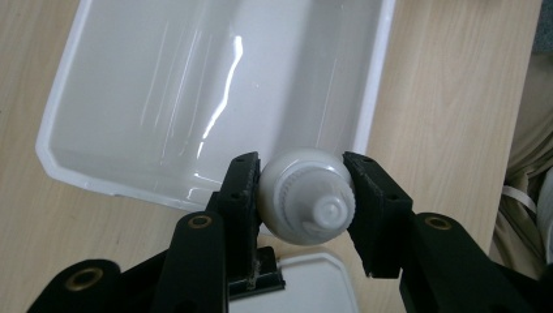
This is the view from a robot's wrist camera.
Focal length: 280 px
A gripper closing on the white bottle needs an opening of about 2.9 cm.
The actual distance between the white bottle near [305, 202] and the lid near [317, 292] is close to 19.0 cm.
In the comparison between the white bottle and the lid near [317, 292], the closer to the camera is the white bottle.
